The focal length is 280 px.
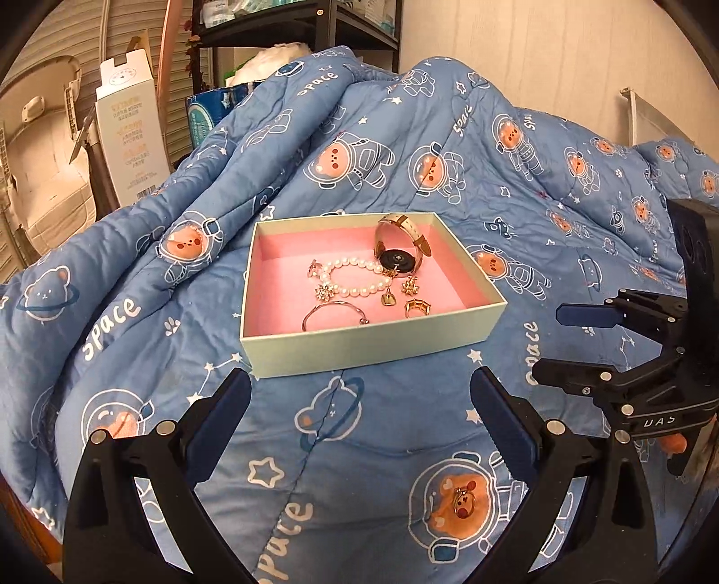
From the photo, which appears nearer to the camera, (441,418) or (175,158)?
(441,418)

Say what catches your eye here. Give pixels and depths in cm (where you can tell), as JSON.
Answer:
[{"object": "white carton", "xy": [130, 135]}, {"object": "thin bangle", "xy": [334, 315]}, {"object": "pearl bracelet", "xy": [356, 277]}, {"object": "quilt", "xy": [405, 135], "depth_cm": 33.0}, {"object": "pale green box", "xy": [373, 343], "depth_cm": 18.8}, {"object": "tan-strap watch", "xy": [401, 244], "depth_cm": 32.4}]

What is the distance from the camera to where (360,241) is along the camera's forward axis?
1.007ft

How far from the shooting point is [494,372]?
204 mm

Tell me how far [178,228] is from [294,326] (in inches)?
6.59

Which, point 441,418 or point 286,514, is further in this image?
point 441,418

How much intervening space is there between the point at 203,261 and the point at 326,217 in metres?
0.138

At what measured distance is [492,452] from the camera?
153 mm

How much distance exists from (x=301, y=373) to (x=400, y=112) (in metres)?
0.331

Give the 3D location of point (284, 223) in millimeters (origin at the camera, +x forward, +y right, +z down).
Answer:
(272, -76, -68)

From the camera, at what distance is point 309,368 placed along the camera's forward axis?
0.635 feet

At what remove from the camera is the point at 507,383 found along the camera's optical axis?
0.195 m

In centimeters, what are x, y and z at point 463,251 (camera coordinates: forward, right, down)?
(25.1, 10.1, -3.7)

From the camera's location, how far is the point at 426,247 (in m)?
0.269

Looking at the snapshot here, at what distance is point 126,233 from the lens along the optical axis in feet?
0.623

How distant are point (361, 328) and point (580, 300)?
0.301m

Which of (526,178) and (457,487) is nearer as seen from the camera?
(457,487)

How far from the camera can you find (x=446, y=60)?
34.7 cm
